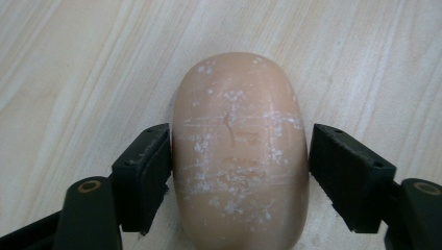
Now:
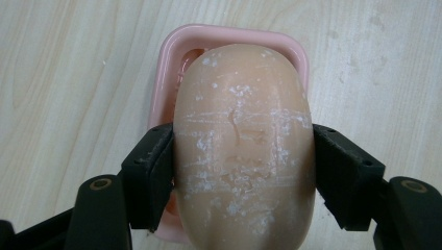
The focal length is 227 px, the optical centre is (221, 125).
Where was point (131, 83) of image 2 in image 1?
out of view
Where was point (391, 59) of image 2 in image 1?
out of view
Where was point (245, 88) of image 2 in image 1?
moved
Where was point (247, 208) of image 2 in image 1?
moved
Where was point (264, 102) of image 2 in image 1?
moved
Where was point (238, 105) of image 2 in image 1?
moved
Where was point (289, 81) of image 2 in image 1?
moved
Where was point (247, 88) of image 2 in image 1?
moved
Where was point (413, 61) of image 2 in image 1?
out of view
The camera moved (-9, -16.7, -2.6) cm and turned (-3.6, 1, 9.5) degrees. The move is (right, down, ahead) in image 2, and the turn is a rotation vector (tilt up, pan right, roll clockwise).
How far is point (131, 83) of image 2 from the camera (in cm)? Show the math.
Same point in image 1: out of view, so can't triangulate
Depth ≈ 16.2 cm
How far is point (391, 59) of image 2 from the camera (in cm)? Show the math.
Same point in image 1: out of view, so can't triangulate
Depth ≈ 15.6 cm
